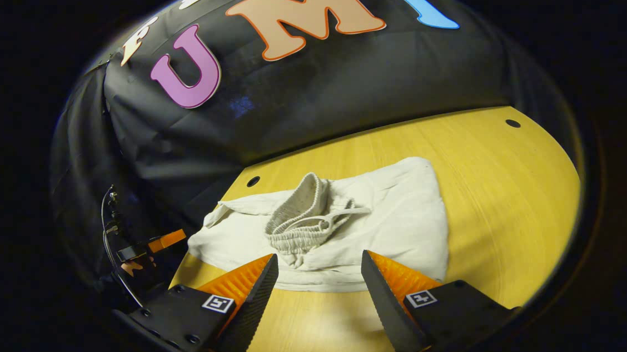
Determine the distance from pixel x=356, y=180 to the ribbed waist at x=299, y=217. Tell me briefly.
Around 13.9 centimetres, point to point.
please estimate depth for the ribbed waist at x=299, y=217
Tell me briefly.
Somewhere near 27.0 centimetres.
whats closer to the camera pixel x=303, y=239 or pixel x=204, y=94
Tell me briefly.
Pixel x=303, y=239, it seems.
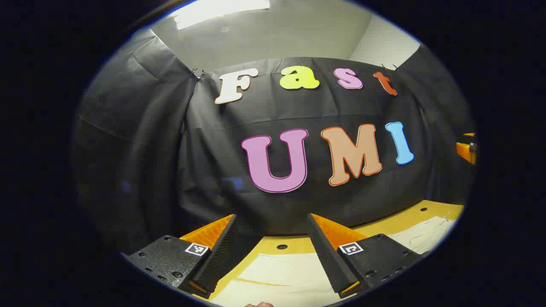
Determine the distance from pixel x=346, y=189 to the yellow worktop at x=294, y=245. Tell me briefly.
Around 40.7 centimetres, point to point.
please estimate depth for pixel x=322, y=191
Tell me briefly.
Somewhere near 59.8 centimetres.
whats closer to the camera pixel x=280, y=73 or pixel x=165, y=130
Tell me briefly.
Pixel x=165, y=130, it seems.
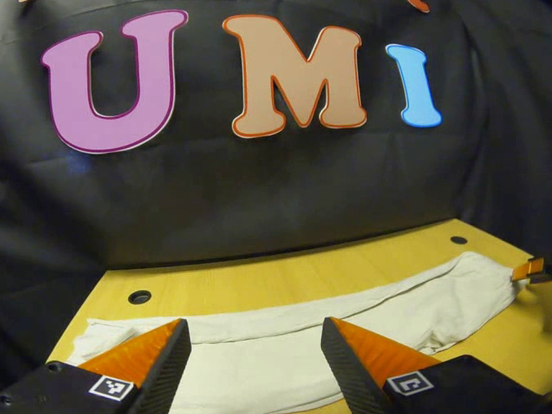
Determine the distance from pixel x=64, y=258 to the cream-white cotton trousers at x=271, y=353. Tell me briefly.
Around 51.6 centimetres, point to point.
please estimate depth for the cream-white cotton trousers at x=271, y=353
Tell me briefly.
Somewhere near 31.0 centimetres.
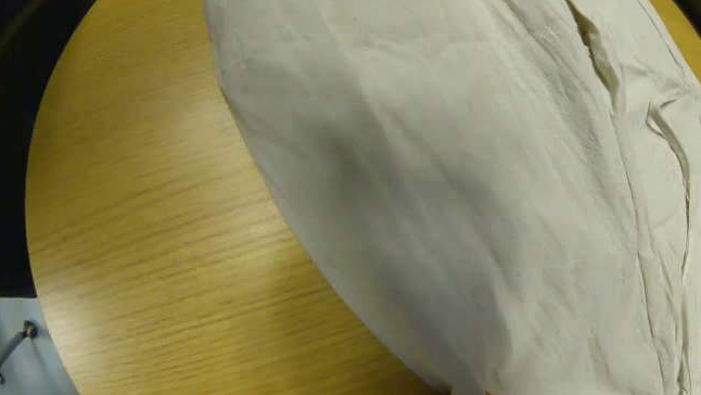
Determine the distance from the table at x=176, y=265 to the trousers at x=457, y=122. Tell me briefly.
Around 12.0 centimetres, point to point.
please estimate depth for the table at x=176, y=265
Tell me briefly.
Somewhere near 11.2 centimetres.
